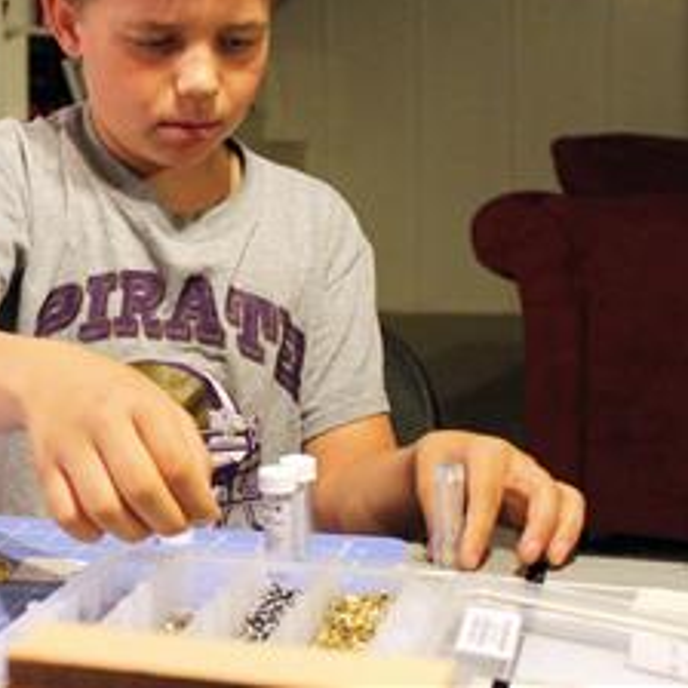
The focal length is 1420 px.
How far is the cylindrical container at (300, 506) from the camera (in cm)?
80.3
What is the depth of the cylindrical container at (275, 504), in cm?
79.4
